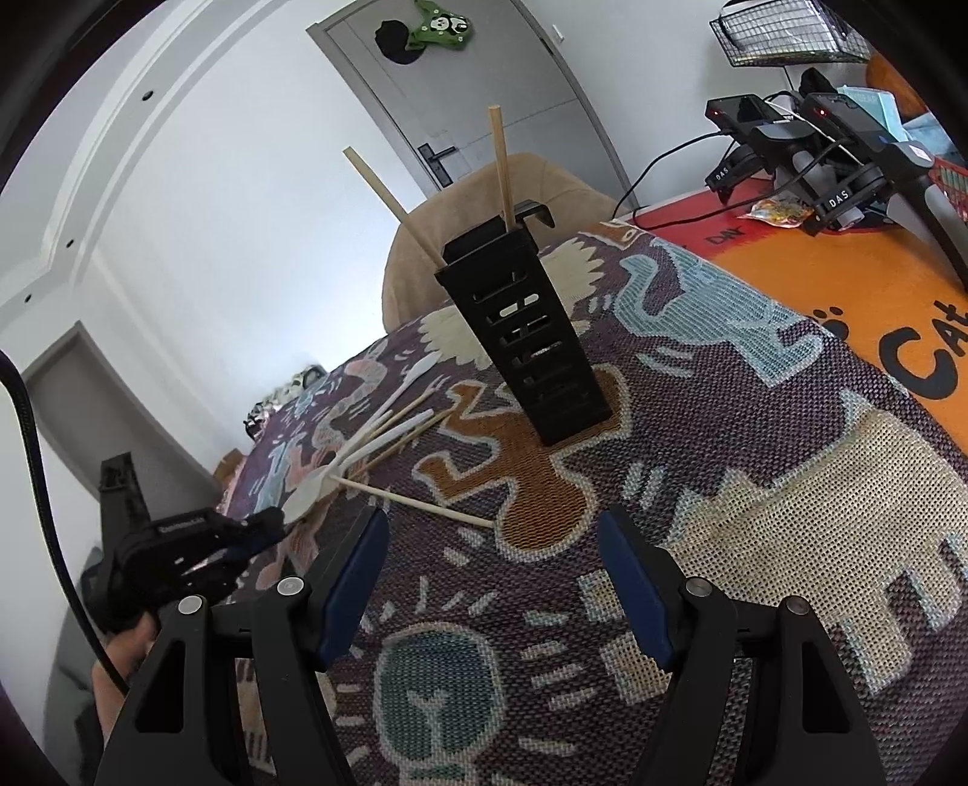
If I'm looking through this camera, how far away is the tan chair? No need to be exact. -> Approx. 658 mm
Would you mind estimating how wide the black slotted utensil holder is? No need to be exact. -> Approx. 44 mm
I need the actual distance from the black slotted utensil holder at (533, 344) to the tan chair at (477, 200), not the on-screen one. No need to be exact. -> Approx. 620 mm
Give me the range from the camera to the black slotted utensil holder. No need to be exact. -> Approx. 184 mm
